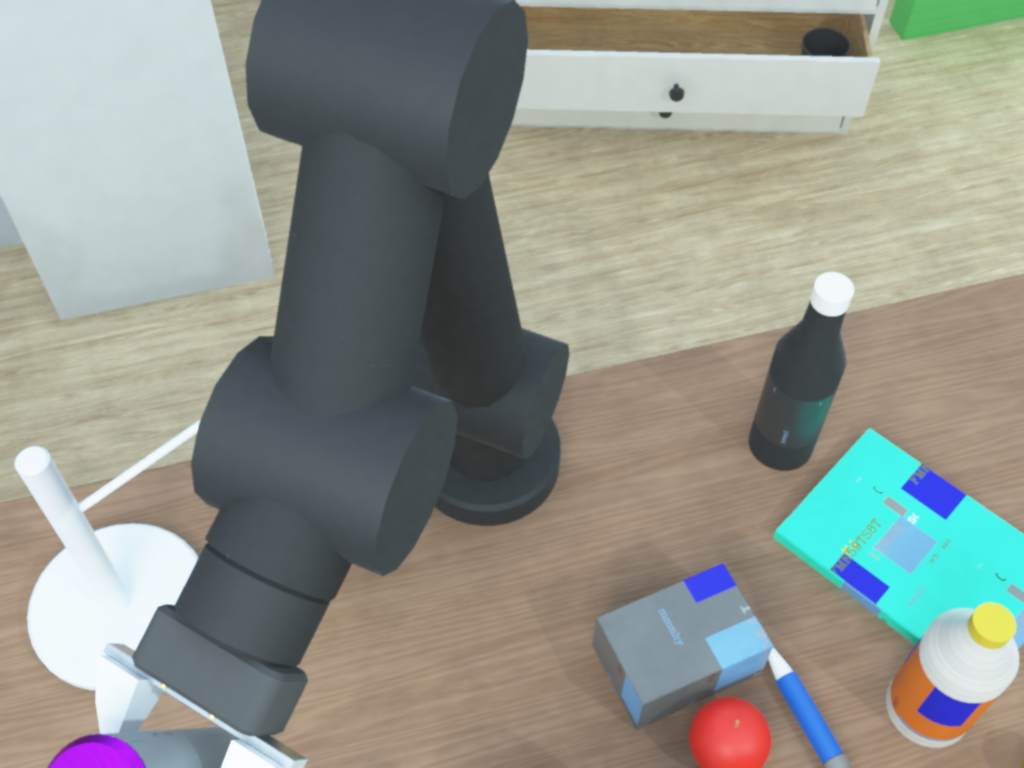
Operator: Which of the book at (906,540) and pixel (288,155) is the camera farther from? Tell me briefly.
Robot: Pixel (288,155) is more distant.
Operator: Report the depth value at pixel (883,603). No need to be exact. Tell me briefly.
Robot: It's 106 centimetres away.
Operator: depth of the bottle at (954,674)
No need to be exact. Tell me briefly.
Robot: I'd estimate 91 centimetres.
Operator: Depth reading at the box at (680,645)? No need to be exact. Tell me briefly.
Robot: Estimated at 99 centimetres.
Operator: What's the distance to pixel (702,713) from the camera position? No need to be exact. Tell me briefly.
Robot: Pixel (702,713) sits about 98 centimetres away.
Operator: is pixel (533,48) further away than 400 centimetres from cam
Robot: No
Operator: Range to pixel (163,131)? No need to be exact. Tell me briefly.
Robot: The camera is 190 centimetres from pixel (163,131).
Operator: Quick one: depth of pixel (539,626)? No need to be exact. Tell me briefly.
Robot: Pixel (539,626) sits about 107 centimetres away.
